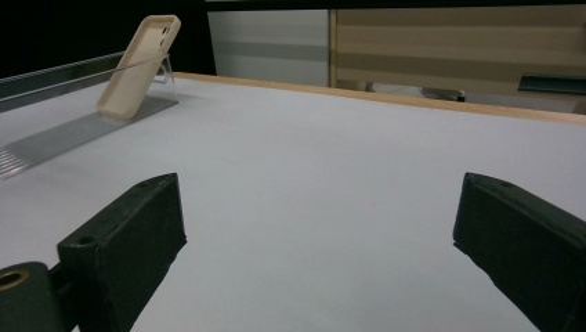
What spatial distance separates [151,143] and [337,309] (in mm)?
288

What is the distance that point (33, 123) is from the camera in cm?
33.8

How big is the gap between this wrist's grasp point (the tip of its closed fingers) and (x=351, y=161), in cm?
18.8

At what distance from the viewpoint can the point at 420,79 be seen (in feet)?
4.478

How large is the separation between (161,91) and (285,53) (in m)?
1.246

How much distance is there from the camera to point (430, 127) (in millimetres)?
342

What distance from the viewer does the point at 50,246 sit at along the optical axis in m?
0.216

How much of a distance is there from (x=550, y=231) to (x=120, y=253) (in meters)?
0.091

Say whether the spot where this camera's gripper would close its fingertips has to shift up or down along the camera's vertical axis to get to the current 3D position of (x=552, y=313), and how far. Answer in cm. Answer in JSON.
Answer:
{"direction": "down", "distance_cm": 2.5}

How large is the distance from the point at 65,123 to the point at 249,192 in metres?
0.271

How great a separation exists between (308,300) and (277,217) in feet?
0.241

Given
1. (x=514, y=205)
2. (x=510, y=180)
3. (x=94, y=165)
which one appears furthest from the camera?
(x=94, y=165)

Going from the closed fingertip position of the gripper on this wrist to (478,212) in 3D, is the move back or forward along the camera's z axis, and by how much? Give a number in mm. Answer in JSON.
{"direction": "back", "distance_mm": 28}

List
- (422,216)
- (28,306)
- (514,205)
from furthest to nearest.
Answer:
(422,216)
(514,205)
(28,306)

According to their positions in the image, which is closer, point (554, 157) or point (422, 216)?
point (422, 216)

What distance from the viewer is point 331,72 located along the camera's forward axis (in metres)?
1.533

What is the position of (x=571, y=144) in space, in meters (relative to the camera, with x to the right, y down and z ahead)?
(0.272, -0.020, 0.291)

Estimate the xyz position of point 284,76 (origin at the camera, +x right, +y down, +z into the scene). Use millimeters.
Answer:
(-47, -492, 1665)

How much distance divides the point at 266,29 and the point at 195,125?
135.0 cm

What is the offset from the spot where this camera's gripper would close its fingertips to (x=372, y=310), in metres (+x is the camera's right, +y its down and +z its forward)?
(0.035, 0.072, 0.050)

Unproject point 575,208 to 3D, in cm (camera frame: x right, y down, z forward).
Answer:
(20.6, 3.1, 21.7)

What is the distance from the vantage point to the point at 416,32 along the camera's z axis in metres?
1.270

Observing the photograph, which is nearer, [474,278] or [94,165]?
[474,278]

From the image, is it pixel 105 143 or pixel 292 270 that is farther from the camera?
pixel 105 143

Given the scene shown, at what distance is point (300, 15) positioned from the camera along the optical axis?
1.445 meters

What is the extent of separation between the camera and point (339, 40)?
57.10 inches

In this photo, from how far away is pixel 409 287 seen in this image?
174mm
